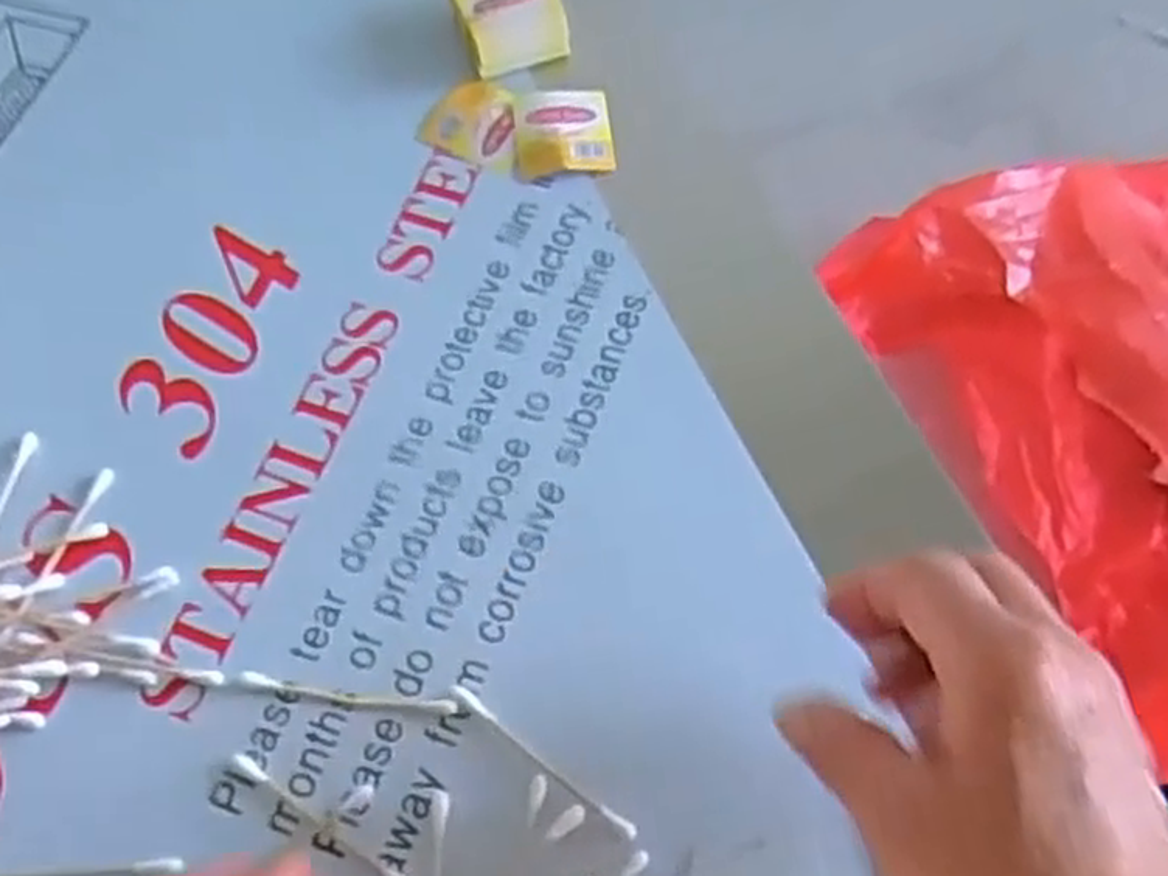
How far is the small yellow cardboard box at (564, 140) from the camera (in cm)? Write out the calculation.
Edge pixels: (514, 135), (613, 135)
True span ≈ 4.1 cm
Span in the image = 613 - 514 = 99 px
Focal length ≈ 1210 px
Distance from the camera = focal length × true span / span in the image = 1210 × 4.1 / 99 = 50.1 cm
